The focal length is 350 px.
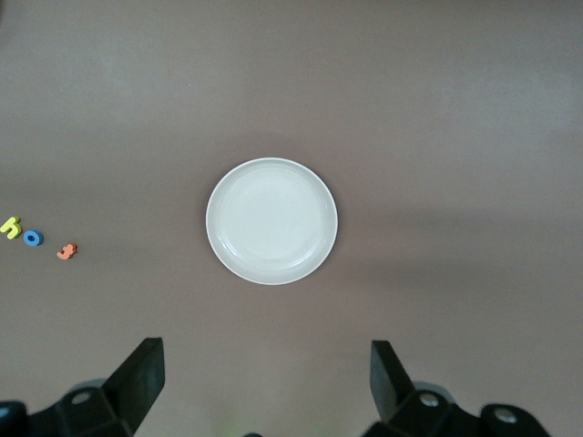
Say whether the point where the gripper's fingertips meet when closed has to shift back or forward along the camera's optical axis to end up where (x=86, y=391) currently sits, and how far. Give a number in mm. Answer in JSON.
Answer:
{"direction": "back", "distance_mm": 53}

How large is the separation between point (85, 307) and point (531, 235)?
0.75 m

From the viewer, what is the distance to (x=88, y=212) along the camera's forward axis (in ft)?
1.81

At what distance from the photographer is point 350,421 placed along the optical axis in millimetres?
648

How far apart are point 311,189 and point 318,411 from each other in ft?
1.35

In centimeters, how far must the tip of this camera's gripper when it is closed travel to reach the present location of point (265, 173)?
39.1

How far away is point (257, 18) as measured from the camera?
487mm

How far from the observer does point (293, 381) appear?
62.7cm

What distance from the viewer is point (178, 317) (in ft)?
1.96

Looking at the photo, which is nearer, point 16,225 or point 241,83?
point 241,83

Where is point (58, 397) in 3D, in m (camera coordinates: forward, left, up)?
(0.635, 0.428, -0.323)

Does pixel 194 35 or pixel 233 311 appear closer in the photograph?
pixel 194 35

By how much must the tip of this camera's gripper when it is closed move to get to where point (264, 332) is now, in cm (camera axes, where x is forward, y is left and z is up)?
(44.0, 3.9, -13.4)

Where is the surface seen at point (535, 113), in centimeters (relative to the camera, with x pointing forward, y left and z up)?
(51.8, -35.8, 15.8)

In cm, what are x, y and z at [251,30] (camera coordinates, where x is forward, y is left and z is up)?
(49.1, 5.9, 26.6)

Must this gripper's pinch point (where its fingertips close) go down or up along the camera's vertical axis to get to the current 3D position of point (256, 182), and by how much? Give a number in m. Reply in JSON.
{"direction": "up", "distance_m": 0.117}

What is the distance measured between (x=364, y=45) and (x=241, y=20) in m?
0.18

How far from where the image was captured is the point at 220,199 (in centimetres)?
53.5

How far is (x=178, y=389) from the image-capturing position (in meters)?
0.63

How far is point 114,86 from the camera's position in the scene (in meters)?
0.51

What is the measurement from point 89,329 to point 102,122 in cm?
35.0

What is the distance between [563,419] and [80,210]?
0.92 m

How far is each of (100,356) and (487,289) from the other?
26.63 inches

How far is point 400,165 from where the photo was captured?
535 millimetres

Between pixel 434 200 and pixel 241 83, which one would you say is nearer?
pixel 241 83
